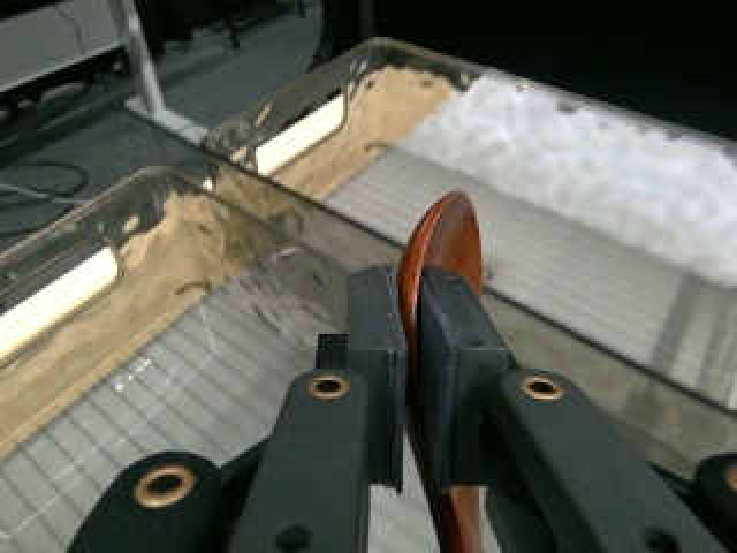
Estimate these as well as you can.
how far is the spot at x=65, y=38 from the spot at x=618, y=167 in real life
Measure in meters.
Answer: 1.58 m.
Depth to the spot at x=689, y=215, please. Measure in meters.
Answer: 0.27 m.
What's the distance from my viewpoint to the spot at x=618, y=167, in meters?
Answer: 0.27 m.
Tell me how far into the scene the spot at x=252, y=252 sits, measured from the camera. Measure in meters.
Answer: 0.22 m.
Measured from the camera, is the spot at x=295, y=77 farther than the spot at x=65, y=38? Return a boolean.
Answer: True
What depth does the camera see the spot at x=35, y=206 at, in meters?
Answer: 1.32 m.
Find the distance between the spot at x=56, y=164 and the camera. Measure in meters.
Answer: 1.45 m.
The spot at x=295, y=77 and the spot at x=35, y=206: distance, in meters?
Answer: 0.98 m.
